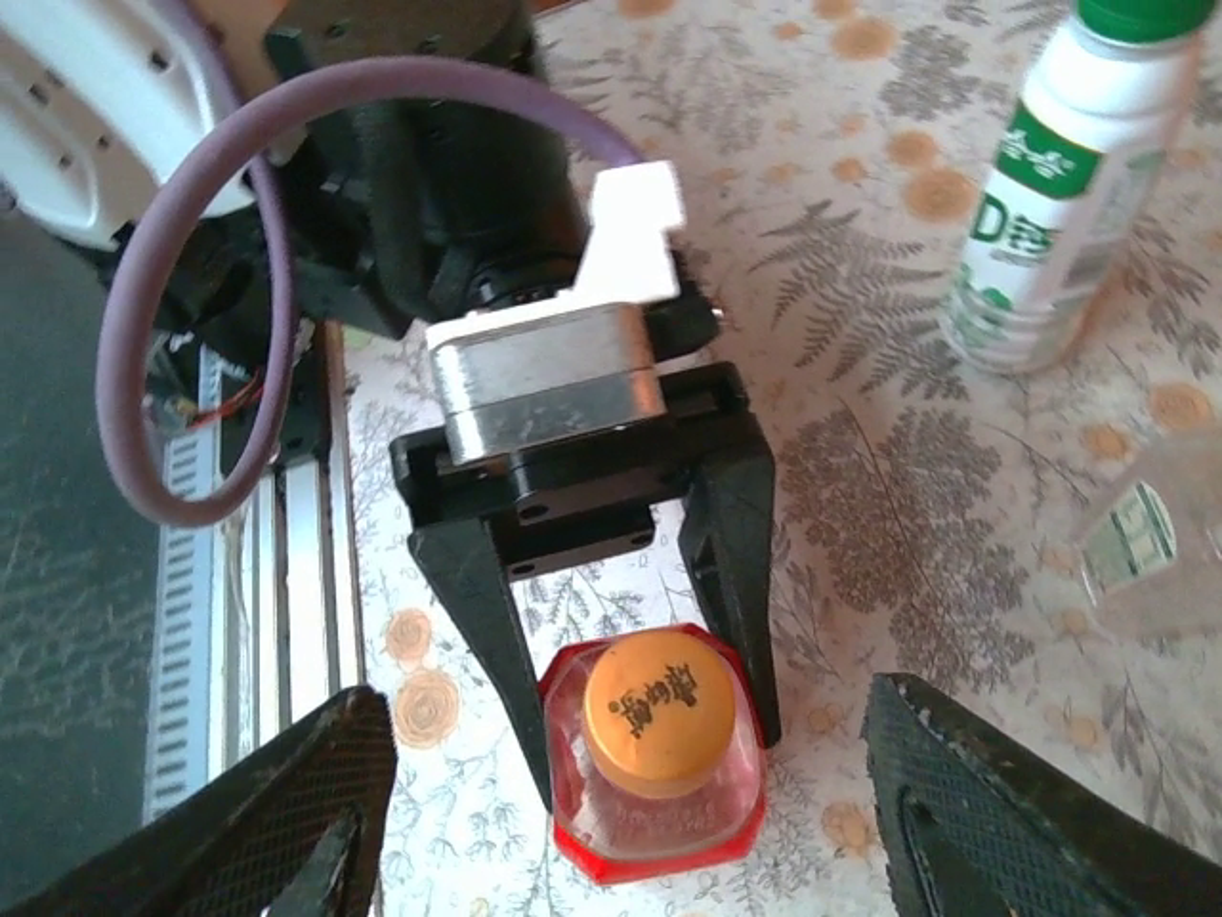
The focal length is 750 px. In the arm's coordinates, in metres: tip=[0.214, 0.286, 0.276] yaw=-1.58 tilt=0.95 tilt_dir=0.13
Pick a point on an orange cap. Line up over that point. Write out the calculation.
Orange cap: at (659, 688)
Where the gripper would land: (677, 750)
Offset right in the picture ≈ -0.002 m
Offset up in the picture ≈ 0.011 m
Picture right, in the arm's axes = (cos(yaw), sin(yaw)) = (cos(-1.58), sin(-1.58)) = (-0.009, -1.000)
Picture up, in the arm's axes = (-sin(yaw), cos(yaw)) = (1.000, -0.009)
Move = offset right × picture right + offset up × picture up = -0.002 × (-0.009, -1.000) + 0.011 × (1.000, -0.009) = (0.011, 0.002) m
Target = tip + move = (0.214, 0.286) + (0.011, 0.002) = (0.225, 0.288) m
Distance to move = √(0.011² + 0.002²) = 0.011 m
Already lined up (within 0.02 m)? 0.011 < 0.02, so yes
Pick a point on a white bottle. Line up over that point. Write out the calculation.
White bottle: at (1104, 100)
Where the gripper would land: (677, 750)
Offset right in the picture ≈ 0.144 m
Offset up in the picture ≈ 0.200 m
Picture right, in the arm's axes = (cos(yaw), sin(yaw)) = (cos(-1.58), sin(-1.58)) = (-0.009, -1.000)
Picture up, in the arm's axes = (-sin(yaw), cos(yaw)) = (1.000, -0.009)
Move = offset right × picture right + offset up × picture up = 0.144 × (-0.009, -1.000) + 0.200 × (1.000, -0.009) = (0.199, -0.146) m
Target = tip + move = (0.214, 0.286) + (0.199, -0.146) = (0.413, 0.140) m
Distance to move = √(0.199² + (-0.146)²) = 0.247 m
Already lined up (within 0.02 m)? 0.247 ≥ 0.02, so no
